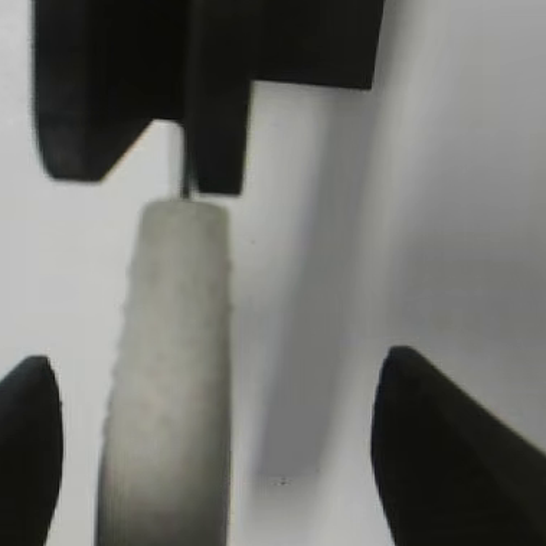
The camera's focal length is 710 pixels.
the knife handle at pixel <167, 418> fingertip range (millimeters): 44
